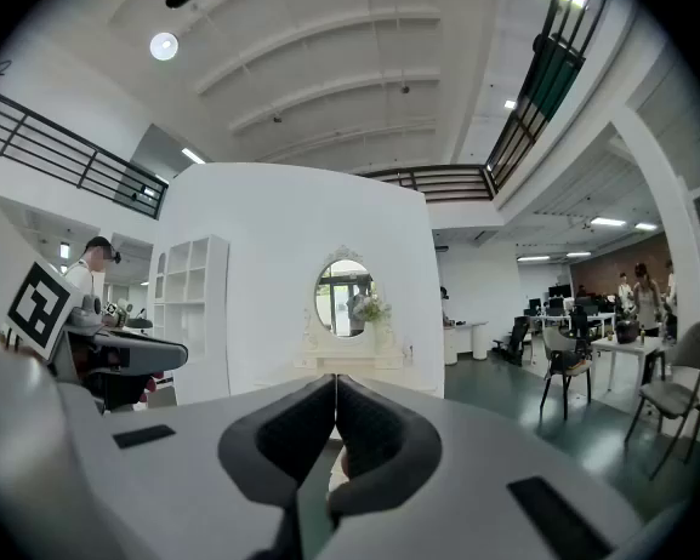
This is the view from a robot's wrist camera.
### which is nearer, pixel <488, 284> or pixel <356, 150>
Pixel <488, 284>

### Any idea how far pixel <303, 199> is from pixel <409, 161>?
511cm

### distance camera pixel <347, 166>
523cm

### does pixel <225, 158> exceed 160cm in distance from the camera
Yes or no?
Yes

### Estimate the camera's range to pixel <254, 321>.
140cm

